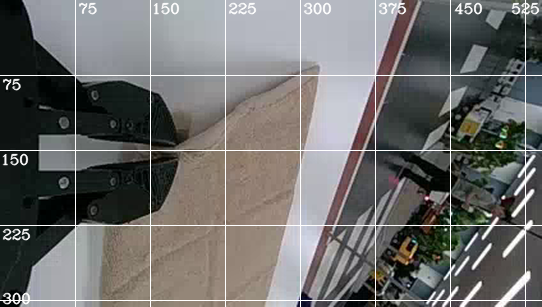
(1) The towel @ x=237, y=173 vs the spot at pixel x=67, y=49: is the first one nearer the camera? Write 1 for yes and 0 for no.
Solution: 0
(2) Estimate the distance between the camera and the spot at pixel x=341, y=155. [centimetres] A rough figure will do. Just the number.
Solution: 56
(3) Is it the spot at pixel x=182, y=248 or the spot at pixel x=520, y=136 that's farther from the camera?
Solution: spot at pixel x=520, y=136
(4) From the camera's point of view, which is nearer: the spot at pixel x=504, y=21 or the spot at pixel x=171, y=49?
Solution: spot at pixel x=171, y=49
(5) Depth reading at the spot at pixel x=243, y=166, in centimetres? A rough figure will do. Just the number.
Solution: 33
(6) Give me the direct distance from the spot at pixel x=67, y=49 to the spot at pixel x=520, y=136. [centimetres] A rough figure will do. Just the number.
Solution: 1103
